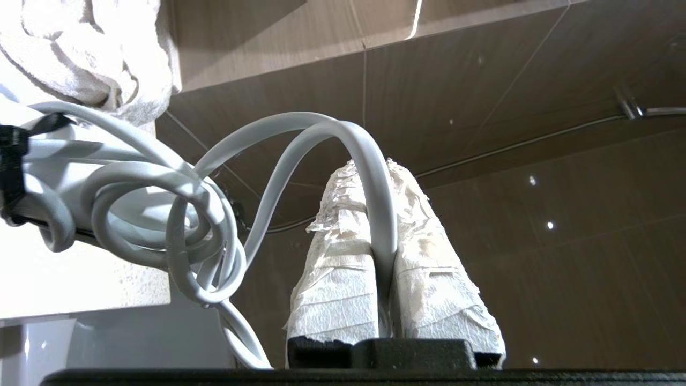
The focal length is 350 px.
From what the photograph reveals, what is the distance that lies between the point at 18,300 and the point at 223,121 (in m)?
0.41

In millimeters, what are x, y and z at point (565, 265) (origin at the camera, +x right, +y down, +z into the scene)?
(777, 240, 1222)

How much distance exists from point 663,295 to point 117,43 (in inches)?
64.31

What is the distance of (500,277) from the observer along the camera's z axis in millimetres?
1225

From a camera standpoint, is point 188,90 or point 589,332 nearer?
point 188,90

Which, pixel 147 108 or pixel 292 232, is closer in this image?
pixel 147 108

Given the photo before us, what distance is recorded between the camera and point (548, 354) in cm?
115.8

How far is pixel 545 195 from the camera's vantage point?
50.44 inches

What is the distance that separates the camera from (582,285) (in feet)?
3.95

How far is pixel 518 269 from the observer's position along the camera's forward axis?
1.23 meters

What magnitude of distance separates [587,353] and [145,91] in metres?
1.44

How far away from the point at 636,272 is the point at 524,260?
378 mm

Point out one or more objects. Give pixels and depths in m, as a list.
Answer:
- white towel (102,48): 0.340 m

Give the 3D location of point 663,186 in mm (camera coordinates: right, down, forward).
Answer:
(1163, -43, 1263)

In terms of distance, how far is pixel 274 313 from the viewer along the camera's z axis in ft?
4.26

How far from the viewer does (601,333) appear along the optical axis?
45.86 inches

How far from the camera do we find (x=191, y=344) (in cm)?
106.2

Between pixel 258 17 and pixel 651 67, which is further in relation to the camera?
pixel 651 67
